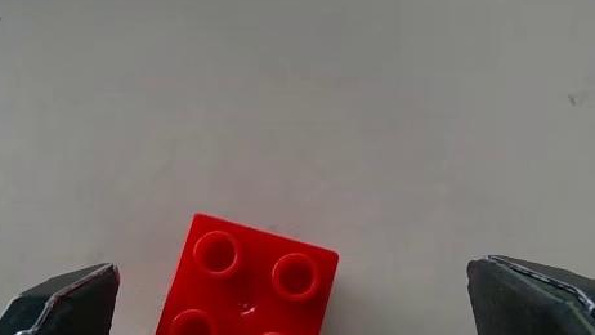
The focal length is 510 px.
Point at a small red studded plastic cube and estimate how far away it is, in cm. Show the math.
Pixel: (247, 308)
Endpoints: (170, 286), (320, 329)
Span in pixels = sqrt((320 - 170)**2 + (329 - 286)**2) = 156 px
True span ~ 3.2 cm
Distance from the camera = focal length * true span / span in pixels = 510 * 3.2 / 156 = 10.5 cm
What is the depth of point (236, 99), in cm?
14.7
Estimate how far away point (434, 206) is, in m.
0.140
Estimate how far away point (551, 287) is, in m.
0.077
